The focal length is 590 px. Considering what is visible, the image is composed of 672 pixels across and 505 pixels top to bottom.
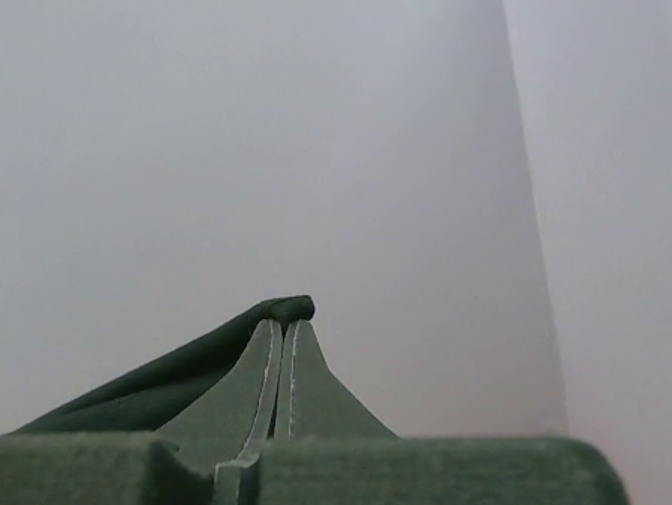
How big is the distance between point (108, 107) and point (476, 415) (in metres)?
0.653

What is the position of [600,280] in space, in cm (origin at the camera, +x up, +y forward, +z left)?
(-3.3, 68.9, -30.5)

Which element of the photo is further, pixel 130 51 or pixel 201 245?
pixel 201 245

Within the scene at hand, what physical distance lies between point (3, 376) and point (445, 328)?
0.596 metres

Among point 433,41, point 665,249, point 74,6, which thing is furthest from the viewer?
point 433,41

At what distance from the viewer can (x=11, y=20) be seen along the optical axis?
626mm

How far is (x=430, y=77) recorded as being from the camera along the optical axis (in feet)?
2.375

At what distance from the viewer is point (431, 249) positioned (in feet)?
2.571

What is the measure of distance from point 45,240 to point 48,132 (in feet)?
0.434

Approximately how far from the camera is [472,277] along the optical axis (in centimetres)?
80.2

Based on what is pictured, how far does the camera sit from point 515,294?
32.04 inches

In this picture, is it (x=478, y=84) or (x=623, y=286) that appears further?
(x=478, y=84)

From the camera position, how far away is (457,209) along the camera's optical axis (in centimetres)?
77.1

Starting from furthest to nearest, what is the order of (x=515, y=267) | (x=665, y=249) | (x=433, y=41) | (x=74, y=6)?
(x=515, y=267) > (x=433, y=41) > (x=74, y=6) > (x=665, y=249)

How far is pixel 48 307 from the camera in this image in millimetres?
731

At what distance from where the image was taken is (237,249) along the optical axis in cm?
74.8

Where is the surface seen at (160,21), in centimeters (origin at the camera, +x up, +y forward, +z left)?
(26.0, 65.4, 19.8)

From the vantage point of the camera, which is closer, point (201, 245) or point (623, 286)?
point (623, 286)

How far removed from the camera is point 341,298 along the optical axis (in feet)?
2.597

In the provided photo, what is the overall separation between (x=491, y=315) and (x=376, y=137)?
29.6cm

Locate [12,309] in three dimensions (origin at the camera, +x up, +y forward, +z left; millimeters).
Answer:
(-72, 725, 411)

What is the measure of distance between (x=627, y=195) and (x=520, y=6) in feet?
0.882

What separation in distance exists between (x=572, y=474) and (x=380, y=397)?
2.759 feet
